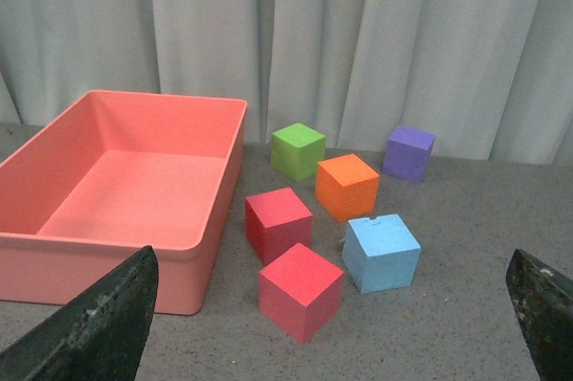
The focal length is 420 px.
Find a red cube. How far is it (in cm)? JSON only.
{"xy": [302, 284], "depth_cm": 38.8}
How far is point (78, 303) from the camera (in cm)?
7.7
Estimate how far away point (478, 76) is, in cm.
64.1
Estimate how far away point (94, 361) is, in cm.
7.3
